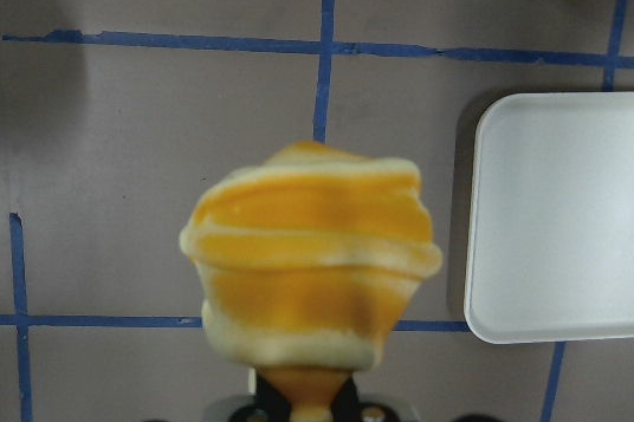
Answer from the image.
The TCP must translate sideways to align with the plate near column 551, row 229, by 238mm right.
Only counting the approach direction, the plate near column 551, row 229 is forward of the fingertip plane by 313mm.
